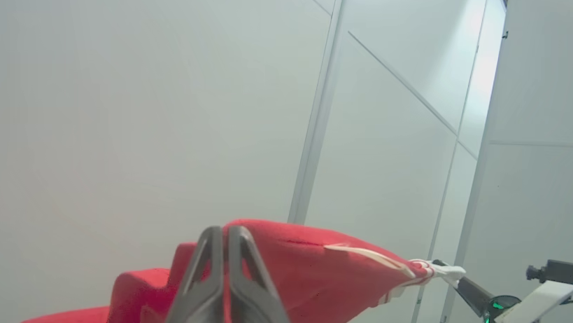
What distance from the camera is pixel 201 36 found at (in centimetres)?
55.3

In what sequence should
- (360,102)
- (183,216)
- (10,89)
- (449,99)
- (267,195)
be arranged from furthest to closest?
(449,99), (360,102), (267,195), (183,216), (10,89)

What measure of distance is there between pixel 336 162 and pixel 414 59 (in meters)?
0.38

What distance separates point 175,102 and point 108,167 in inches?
5.66

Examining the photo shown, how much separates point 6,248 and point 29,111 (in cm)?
17.6

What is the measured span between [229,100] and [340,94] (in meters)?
0.28

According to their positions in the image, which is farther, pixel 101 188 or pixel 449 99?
pixel 449 99

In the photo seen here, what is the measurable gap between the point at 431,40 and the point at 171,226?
0.85m

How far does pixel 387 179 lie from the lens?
0.93 meters

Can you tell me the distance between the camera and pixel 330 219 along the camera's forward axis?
31.07 inches

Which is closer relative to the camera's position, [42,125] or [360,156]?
[42,125]

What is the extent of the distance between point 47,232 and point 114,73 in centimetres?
23.4

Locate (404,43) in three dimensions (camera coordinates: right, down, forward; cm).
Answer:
(27.8, -28.0, 92.9)

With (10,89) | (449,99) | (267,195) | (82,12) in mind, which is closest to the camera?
(10,89)

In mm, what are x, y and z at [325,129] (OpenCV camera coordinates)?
(78, -63, 751)

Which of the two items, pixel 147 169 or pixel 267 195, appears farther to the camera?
pixel 267 195

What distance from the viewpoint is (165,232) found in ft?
1.71

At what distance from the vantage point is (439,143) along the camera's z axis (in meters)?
1.12

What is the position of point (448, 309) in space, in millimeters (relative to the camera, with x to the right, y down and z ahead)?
(596, 544, 1297)

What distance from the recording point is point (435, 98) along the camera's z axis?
106.5 centimetres

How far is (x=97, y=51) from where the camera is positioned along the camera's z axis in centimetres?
44.8

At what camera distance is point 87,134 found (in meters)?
0.44

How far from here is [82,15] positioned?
43.3 cm
